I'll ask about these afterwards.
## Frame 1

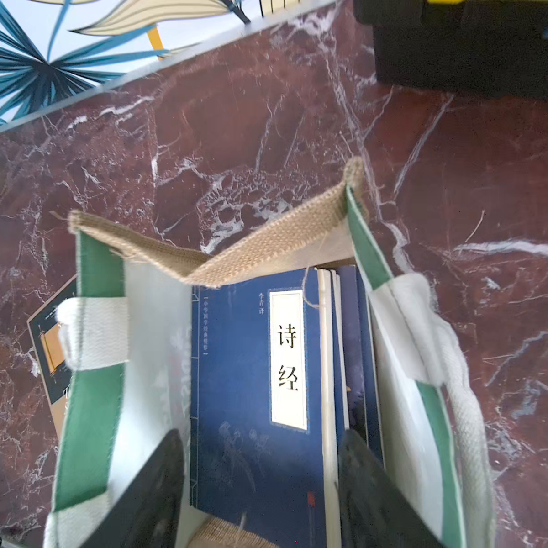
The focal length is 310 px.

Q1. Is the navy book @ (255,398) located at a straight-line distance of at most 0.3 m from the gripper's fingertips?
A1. Yes.

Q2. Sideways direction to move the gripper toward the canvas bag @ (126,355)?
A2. Left.

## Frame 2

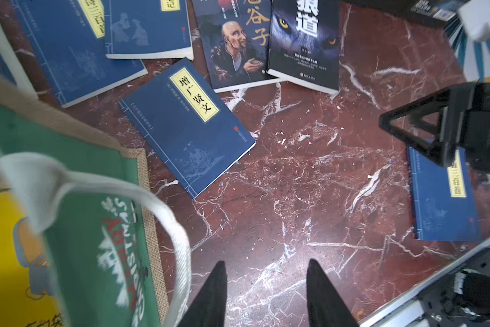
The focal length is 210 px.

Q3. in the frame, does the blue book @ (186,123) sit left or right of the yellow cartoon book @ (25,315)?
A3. Right.

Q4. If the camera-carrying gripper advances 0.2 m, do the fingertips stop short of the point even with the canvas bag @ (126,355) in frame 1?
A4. No.

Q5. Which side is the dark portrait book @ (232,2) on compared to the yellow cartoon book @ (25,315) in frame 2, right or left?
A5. Right.

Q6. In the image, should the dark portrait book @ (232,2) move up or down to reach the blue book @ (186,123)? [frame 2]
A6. Down.

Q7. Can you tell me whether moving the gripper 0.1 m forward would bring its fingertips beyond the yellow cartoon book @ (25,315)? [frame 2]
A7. Yes.

